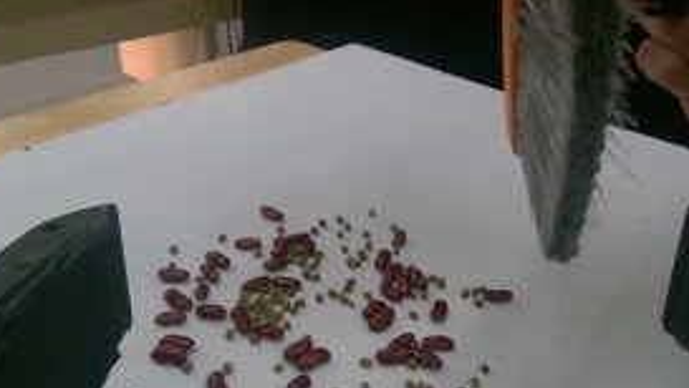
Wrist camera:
[request] Q: distance between point (140, 230) and point (3, 147)?
(A) 69.6cm
(B) 18.7cm
(C) 36.0cm
(D) 134.3cm
[reply] B
[request] Which of point (644, 265) and point (453, 51) is the camera farther from?
(A) point (644, 265)
(B) point (453, 51)
[reply] B
[request] What distance separates point (294, 260) from the camera?
(A) 31.2cm
(B) 58.7cm
[reply] A
[request] Tell me which of point (140, 230) and point (3, 147) sits nearer to the lens.
(A) point (3, 147)
(B) point (140, 230)
[reply] B
